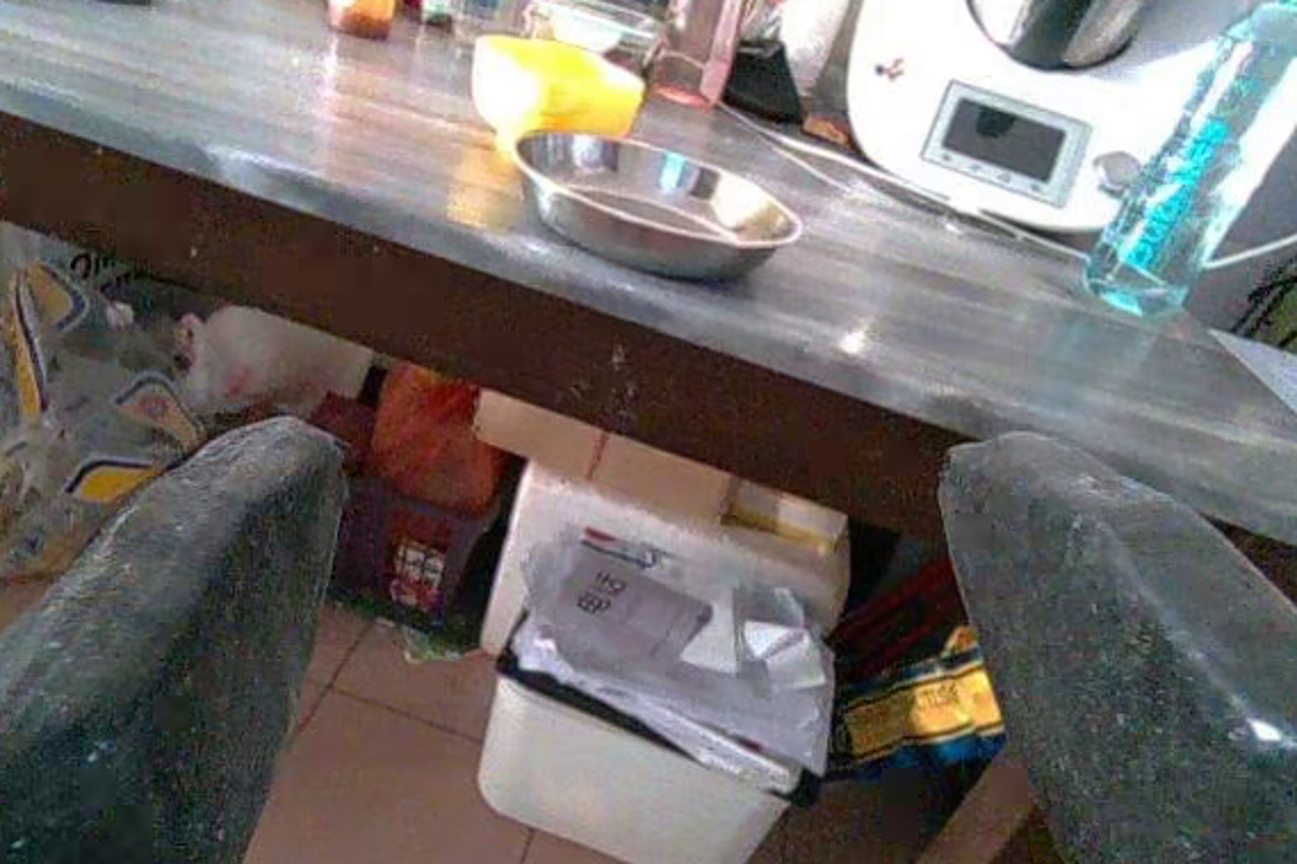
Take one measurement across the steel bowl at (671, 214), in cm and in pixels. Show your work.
Actual span ~ 13.0 cm
Edge pixels: (520, 171), (781, 245)
Span in pixels = sqrt((781 - 520)**2 + (245 - 171)**2) = 271 px
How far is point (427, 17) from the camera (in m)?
0.884
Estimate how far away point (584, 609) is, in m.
0.930
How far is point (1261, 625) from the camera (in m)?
0.065
